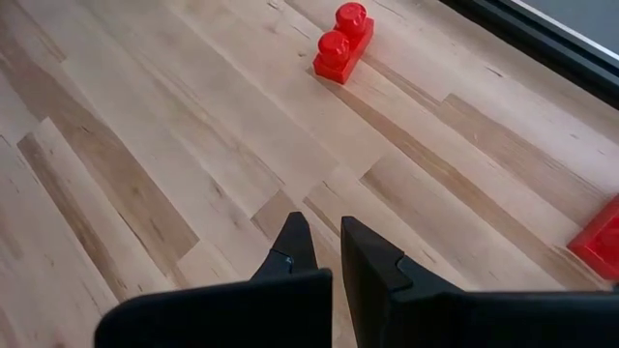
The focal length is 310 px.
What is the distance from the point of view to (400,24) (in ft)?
0.998

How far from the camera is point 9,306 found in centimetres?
28.6

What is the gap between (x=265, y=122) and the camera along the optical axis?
0.298 meters

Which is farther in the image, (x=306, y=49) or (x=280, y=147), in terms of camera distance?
(x=306, y=49)

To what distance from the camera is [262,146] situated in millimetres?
292

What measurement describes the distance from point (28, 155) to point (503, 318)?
43.9cm

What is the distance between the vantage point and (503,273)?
235mm

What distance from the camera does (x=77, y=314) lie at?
27.5 cm

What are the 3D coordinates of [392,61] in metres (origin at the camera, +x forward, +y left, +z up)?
(0.295, -0.072, 0.106)

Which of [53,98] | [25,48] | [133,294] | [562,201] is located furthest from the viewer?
[25,48]

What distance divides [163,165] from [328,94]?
171 millimetres

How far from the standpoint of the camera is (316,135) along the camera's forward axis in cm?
28.7

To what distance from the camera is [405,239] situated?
25.2 centimetres

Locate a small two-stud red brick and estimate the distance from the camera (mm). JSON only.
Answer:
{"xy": [344, 41], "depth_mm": 268}

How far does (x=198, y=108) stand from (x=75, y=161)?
0.138m

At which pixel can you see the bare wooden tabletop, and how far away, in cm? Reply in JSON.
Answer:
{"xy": [145, 174], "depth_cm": 30.2}

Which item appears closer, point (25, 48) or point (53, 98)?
point (53, 98)

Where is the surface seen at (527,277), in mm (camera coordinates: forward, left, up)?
(232, -157, -77)

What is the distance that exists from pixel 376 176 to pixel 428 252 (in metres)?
0.074
